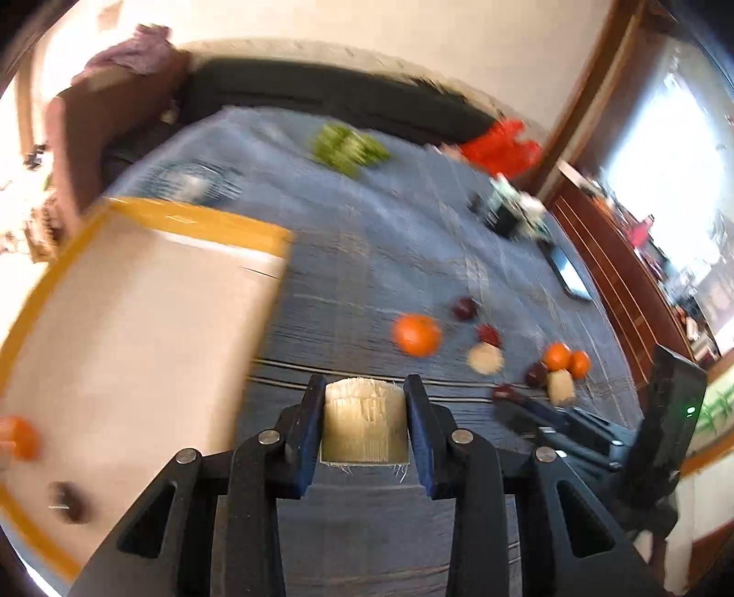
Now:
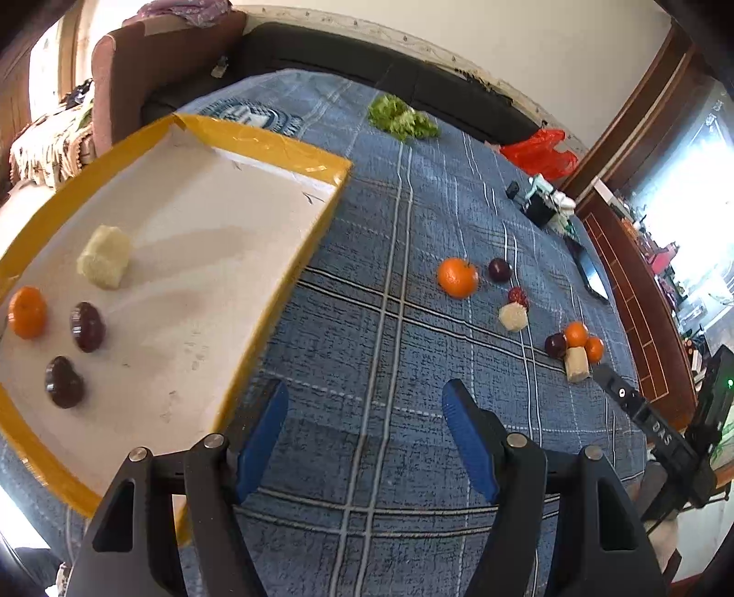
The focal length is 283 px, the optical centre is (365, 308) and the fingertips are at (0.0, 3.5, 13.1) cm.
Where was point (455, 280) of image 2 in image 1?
[416, 340]
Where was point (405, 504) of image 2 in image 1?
[388, 569]
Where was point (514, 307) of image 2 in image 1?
[486, 348]
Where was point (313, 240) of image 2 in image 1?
[259, 327]
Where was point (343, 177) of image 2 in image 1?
[281, 245]
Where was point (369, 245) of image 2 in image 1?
[320, 318]
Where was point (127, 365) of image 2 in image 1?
[116, 480]
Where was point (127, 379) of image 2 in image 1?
[119, 492]
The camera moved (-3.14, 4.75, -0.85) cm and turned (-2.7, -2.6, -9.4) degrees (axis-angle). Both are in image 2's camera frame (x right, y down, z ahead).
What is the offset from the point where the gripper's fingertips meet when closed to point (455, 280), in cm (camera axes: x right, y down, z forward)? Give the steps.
Same point in image 1: (416, 340)
Lens distortion: small
Without the rotation = (416, 340) rotated by (2.7, 2.6, 9.4) degrees = (424, 336)
Parallax in y = 336 - 280 = 56 px
Pixels from centre = 336 - 308 = 28 px
Depth = (focal length * move down - pixels from centre * move ahead) / parallax = (283 * 4.75 - 28 * (-0.85)) / 56 = (1344.25 - (-23.8)) / 56 = 1368.05 / 56 = 24.4 cm
Right of the camera: about 8.0 cm
Down from the camera: about -2.5 cm
Offset = (right, down, depth) - fingertips = (8.0, -2.5, 24.4) - (0.0, 3.5, 13.1) = (8.0, -6.0, 11.3) cm
Would the fingertips close on that exact spot? no
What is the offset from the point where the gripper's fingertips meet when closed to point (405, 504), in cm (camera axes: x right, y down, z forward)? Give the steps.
Same point in image 1: (388, 569)
Lens distortion: too large to triangulate
Estimated depth: about 14.2 cm
Right of the camera: about 2.4 cm
Down from the camera: about 12.0 cm
Offset = (right, down, depth) - fingertips = (2.4, 12.0, 14.2) - (0.0, 3.5, 13.1) = (2.4, 8.5, 1.1) cm
Would the fingertips close on that exact spot? no
